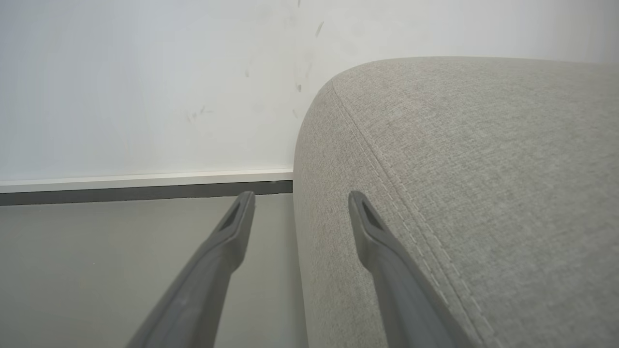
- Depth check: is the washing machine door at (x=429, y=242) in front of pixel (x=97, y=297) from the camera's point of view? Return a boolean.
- Not in the image
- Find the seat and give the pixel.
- (x=484, y=169)
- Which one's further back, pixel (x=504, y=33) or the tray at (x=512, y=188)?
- No tray visible
